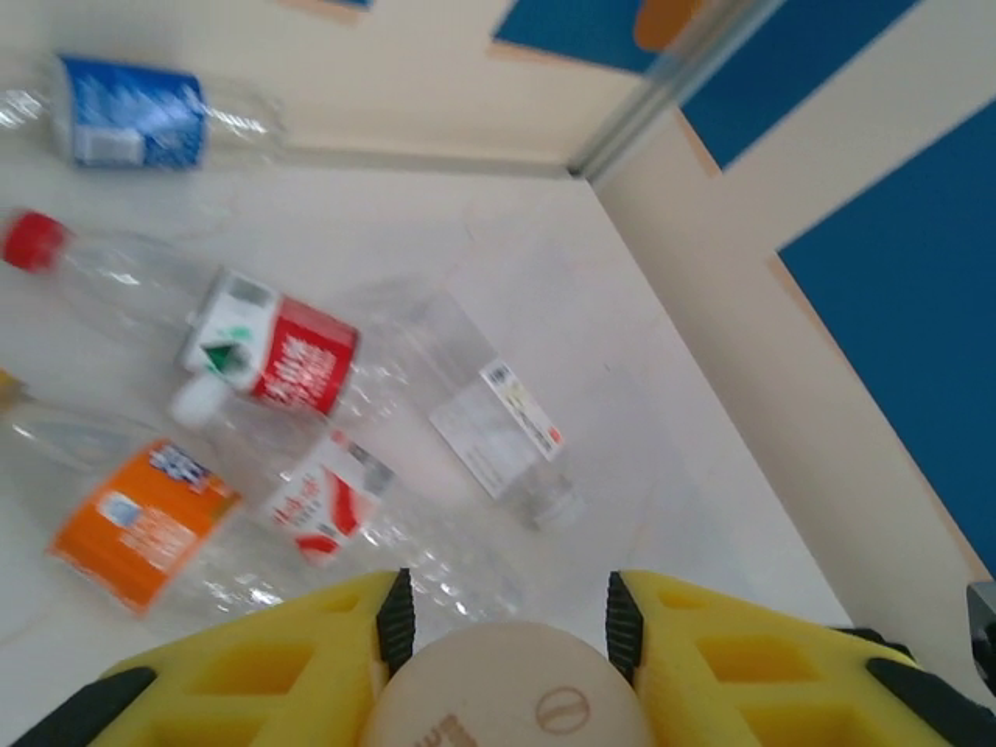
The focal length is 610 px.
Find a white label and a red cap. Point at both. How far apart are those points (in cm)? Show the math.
White label: pixel (336, 486), depth: about 33.1 cm
Red cap: pixel (36, 237), depth: about 32.0 cm
Gap in the image plane: about 20.6 cm
Depth gap = 33.1 - 32.0 = 1.1 cm
Total distance = sqrt(gap in the image plane^2 + depth gap^2) = sqrt(20.6^2 + 1.1^2) = 20.6 cm
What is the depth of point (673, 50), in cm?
67.5
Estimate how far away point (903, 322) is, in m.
0.600
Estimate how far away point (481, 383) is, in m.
0.444
